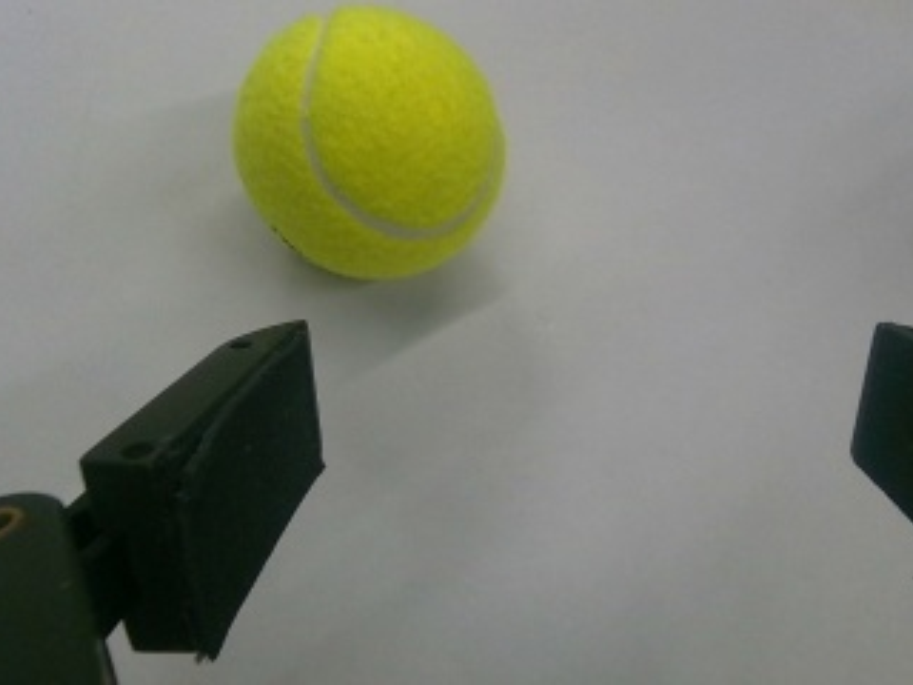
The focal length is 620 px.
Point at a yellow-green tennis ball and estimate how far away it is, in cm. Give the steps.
Pixel: (369, 141)
Opposite edges: (271, 42), (466, 238)
Span in pixels = √((466 − 271)² + (238 − 42)²) = 276 px
Physical span ≈ 6.1 cm
Distance = focal length × physical span / span in pixels = 620 × 6.1 / 276 = 13.7 cm
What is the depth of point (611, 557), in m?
0.167
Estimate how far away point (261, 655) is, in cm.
13.6
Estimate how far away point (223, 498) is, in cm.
7.1
